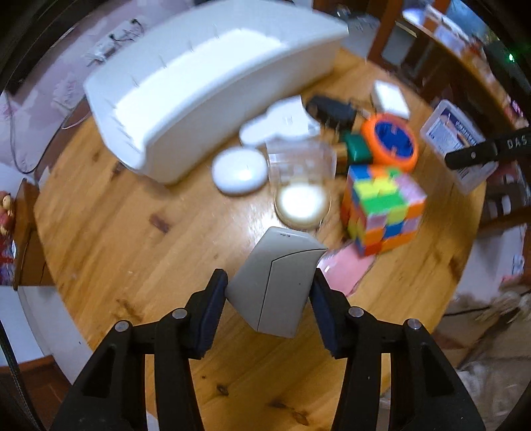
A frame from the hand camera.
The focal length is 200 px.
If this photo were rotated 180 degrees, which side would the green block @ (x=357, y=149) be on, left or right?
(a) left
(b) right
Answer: (a) left
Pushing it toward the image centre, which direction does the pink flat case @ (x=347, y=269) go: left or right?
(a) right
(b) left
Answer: (b) left
